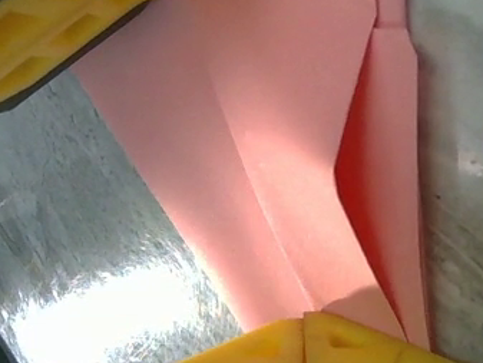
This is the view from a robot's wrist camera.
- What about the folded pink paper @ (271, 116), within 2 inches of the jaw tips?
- Yes.
